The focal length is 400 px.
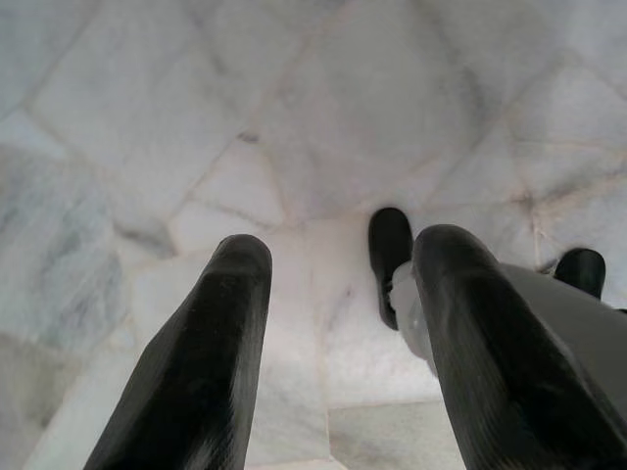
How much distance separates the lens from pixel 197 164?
0.663m

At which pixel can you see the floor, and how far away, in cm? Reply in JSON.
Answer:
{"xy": [294, 117], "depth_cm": 65.0}

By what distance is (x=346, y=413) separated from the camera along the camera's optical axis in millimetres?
672

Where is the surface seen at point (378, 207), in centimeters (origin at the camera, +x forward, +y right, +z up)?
(64.8, 10.1, 4.6)

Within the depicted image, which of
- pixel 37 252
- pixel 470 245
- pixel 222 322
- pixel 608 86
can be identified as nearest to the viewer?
pixel 222 322

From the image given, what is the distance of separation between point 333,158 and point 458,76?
0.784 feet

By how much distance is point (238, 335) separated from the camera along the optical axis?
0.064 m

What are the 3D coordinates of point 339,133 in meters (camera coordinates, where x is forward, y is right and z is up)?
(0.645, 0.037, 0.166)

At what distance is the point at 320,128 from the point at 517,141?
31.7cm

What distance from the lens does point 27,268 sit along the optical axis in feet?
2.287

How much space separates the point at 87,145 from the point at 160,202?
0.162m

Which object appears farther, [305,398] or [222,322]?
[305,398]

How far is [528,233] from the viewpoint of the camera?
0.637 metres

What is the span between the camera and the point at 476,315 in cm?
6.9

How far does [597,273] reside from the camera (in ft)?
2.018

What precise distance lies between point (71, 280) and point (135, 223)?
15.9 centimetres

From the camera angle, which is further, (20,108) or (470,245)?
(20,108)

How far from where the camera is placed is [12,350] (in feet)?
2.324
